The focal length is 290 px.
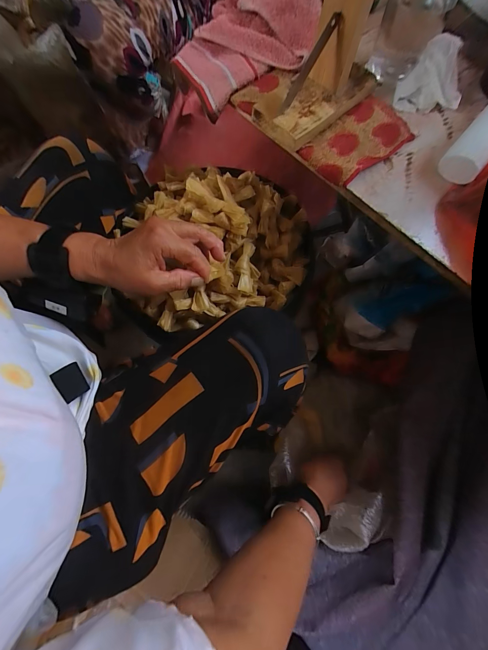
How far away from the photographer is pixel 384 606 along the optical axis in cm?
39.0

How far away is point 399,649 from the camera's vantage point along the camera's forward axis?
412 mm

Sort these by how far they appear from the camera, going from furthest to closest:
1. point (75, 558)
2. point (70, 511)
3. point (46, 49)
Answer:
point (46, 49) → point (75, 558) → point (70, 511)

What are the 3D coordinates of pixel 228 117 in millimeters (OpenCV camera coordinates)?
(-33, -440, 617)

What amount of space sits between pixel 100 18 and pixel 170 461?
2.165 ft

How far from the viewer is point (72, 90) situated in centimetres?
56.4

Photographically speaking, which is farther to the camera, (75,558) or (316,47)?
(316,47)

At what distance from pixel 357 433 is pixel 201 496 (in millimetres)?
360

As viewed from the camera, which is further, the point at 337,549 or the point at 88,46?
the point at 88,46

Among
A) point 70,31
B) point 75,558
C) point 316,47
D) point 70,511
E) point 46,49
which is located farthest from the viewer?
point 46,49

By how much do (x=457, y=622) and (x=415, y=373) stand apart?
1.039 ft

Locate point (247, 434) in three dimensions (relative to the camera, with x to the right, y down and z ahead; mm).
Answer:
(8, 246, 653)

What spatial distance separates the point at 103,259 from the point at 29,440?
174 millimetres

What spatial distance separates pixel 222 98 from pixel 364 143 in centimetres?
18.4

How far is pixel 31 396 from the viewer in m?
0.201

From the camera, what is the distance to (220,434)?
0.278m

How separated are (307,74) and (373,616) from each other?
67.9 cm

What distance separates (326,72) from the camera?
325 mm

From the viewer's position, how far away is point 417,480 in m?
0.408

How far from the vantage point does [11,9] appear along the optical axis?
2.011ft

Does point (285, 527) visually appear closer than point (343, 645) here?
Yes

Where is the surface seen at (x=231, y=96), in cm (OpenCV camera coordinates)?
(-1.6, -28.3, 36.0)

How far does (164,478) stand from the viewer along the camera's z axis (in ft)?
0.873
